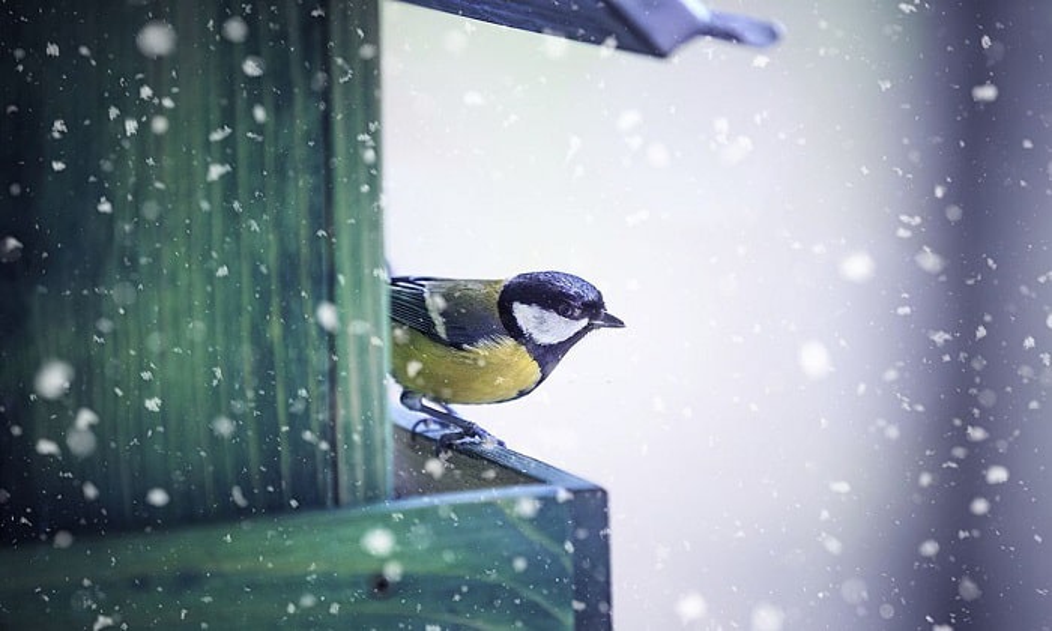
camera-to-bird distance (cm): 41
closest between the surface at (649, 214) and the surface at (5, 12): surface at (5, 12)
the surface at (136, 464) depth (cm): 26
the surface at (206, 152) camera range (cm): 26
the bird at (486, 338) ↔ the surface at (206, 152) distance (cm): 15
